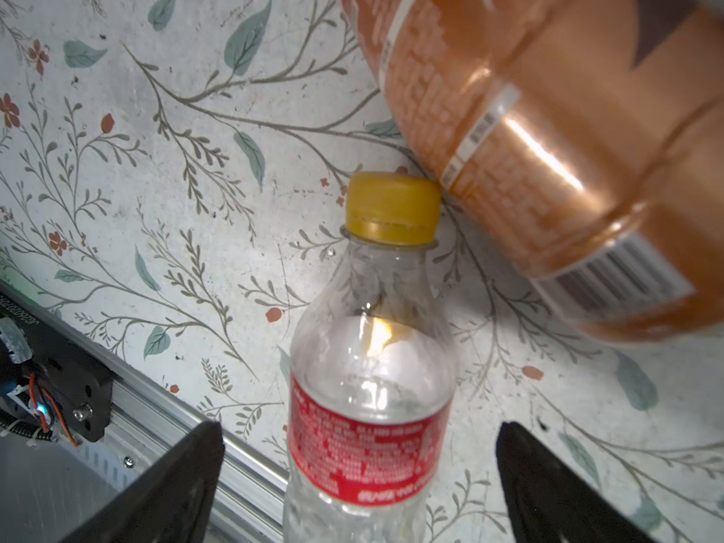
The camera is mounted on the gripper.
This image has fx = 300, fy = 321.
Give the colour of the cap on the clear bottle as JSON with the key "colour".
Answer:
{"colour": "yellow"}
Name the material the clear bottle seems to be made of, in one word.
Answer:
Plastic
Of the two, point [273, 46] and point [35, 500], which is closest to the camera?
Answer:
point [273, 46]
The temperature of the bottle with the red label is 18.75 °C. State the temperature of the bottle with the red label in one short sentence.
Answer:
The bottle with the red label is at 18.75 °C.
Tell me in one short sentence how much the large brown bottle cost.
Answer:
I can't tell the brown bottle's price from the photo.
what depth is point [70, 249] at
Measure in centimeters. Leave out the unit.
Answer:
20.1
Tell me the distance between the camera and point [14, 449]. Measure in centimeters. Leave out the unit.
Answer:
31.0
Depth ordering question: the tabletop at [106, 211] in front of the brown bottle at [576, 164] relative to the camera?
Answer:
No.
